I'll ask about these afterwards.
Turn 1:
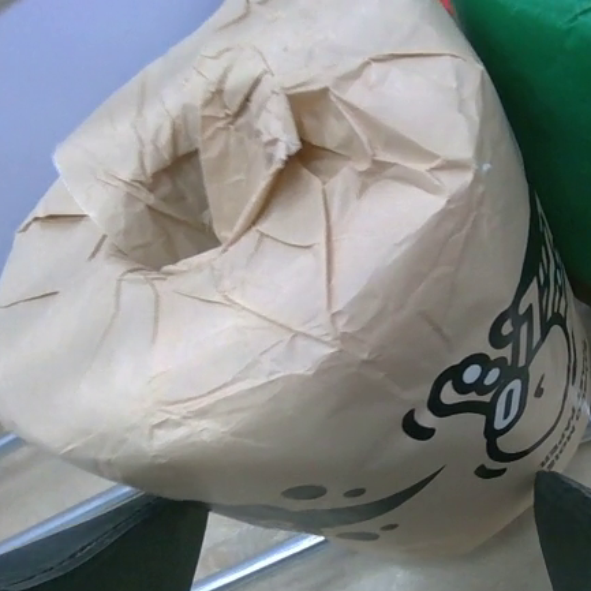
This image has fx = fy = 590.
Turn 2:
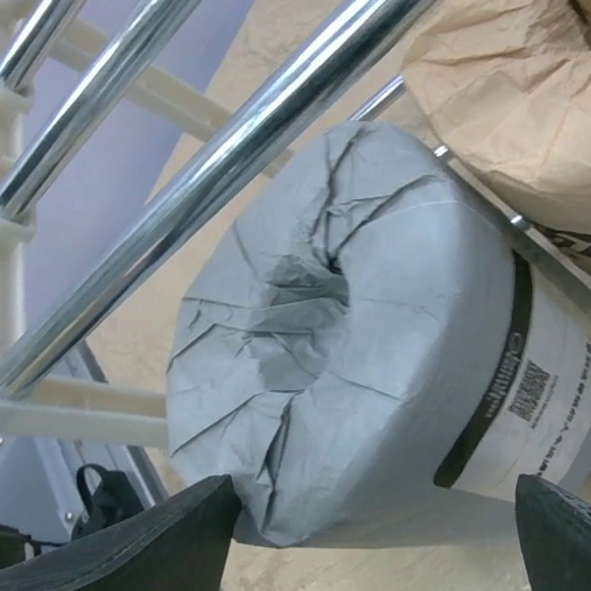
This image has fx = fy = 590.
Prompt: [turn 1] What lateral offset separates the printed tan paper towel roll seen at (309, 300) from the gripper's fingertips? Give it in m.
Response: 0.008 meters to the left

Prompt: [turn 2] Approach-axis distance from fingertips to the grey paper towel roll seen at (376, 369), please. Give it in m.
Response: 0.006 meters

